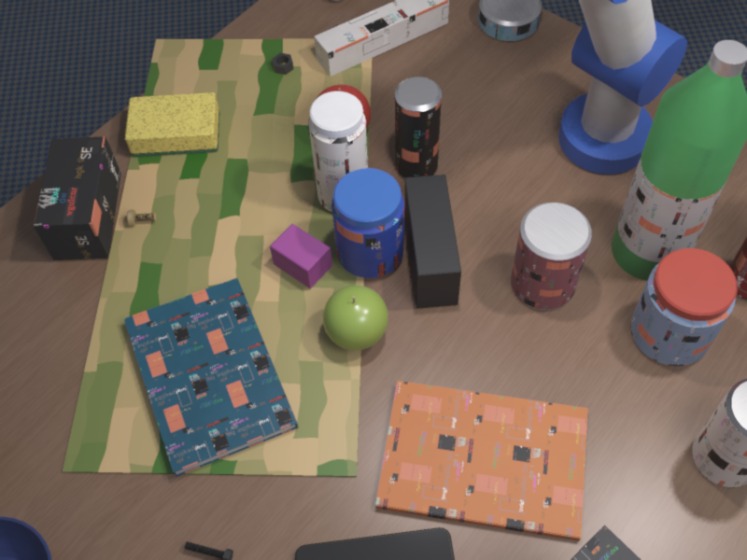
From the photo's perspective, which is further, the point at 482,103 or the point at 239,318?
the point at 482,103

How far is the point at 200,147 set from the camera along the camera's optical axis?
3.754 feet

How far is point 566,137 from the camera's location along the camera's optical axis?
1.116 metres

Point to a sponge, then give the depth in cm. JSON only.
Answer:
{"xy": [173, 124], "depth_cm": 113.3}

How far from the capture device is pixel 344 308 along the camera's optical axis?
952 millimetres

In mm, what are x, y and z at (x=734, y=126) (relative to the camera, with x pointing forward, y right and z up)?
(833, 332, 141)

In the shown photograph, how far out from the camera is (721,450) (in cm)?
85.6

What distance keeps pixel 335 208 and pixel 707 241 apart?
44.4cm

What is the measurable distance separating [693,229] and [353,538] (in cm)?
47.5

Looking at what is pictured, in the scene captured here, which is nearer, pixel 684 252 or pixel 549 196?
pixel 684 252

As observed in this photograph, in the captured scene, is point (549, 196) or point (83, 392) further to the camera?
point (549, 196)

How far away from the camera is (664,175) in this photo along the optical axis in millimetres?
894

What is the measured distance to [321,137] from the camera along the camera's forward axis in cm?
98.4

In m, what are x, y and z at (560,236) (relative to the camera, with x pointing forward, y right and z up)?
(0.941, 0.194, 0.045)

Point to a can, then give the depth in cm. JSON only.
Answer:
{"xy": [417, 127], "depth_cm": 103.4}

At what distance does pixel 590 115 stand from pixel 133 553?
70.9cm

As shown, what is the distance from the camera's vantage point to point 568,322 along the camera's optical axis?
3.320 ft

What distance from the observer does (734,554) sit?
87.2cm

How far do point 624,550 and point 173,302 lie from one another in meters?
0.555
